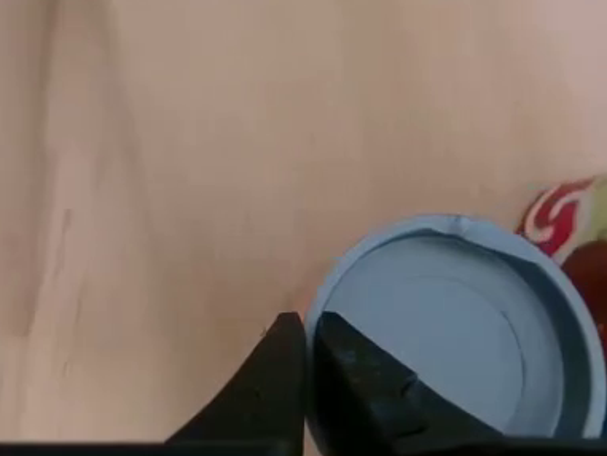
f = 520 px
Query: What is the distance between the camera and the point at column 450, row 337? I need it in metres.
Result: The depth is 0.119 m.
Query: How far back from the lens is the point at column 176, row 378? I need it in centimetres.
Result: Depth: 19.5 cm.
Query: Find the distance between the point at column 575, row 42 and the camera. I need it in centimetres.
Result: Around 19.7 cm.
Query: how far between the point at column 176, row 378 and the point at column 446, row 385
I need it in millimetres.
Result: Around 114 mm, point to point.
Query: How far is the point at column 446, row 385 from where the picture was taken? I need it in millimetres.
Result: It's roughly 119 mm from the lens.
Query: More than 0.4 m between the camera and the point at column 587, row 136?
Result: no
